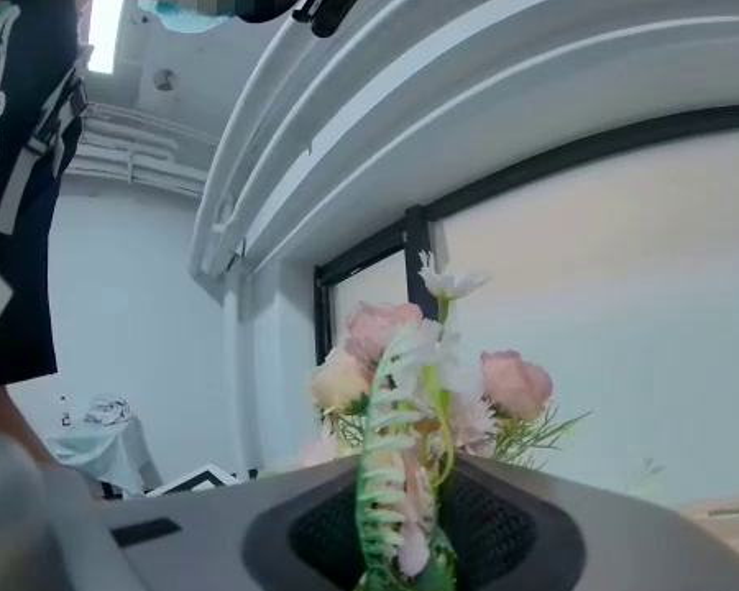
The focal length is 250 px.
Tell me the depth offset from the spot at [302, 242] to the spot at [257, 245]. Give it in inches. Round it. 17 inches
Which one is deeper in the image, the spot at [424, 168] or the spot at [624, 465]? the spot at [424, 168]
Tell me if the spot at [270, 453] is farther away than the spot at [523, 153]. yes
Range to the spot at [547, 357]? Give it in inches. Round it. 28 inches
